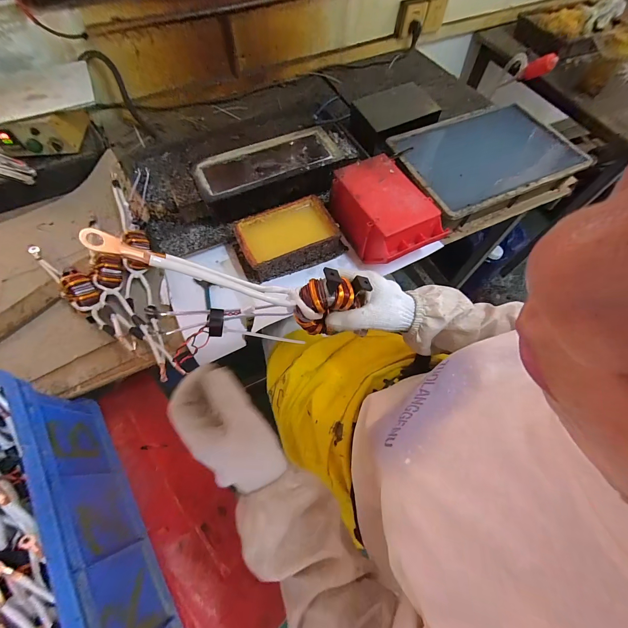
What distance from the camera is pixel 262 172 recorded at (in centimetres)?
67.2

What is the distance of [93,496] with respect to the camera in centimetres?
44.7

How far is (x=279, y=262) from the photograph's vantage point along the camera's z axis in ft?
1.950

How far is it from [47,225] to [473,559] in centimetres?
100.8

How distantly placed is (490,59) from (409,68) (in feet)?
1.236

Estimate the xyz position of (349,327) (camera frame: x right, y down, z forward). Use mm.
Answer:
(42, 16, 347)

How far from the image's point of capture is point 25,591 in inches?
13.95

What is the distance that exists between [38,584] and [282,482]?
0.369 metres

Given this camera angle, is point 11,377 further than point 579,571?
Yes

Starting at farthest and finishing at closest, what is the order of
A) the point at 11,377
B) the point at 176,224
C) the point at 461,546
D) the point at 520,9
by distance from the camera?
the point at 520,9, the point at 176,224, the point at 11,377, the point at 461,546

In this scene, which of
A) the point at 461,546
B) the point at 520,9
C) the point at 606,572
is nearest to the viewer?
the point at 606,572

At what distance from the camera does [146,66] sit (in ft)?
2.761

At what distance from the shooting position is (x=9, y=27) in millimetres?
695

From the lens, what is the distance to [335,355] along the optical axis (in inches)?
21.43

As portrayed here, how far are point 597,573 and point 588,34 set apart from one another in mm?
1754

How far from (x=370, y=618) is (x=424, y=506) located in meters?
0.144

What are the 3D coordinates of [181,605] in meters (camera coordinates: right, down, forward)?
(-0.207, 0.456, 0.455)

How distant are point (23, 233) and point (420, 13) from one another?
1.425 meters

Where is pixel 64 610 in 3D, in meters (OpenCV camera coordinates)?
(-0.269, 0.319, 0.313)

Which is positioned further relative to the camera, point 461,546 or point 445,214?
point 445,214

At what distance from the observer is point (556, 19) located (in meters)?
1.123

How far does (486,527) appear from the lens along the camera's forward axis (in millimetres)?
163

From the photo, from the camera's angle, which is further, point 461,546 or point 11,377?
point 11,377
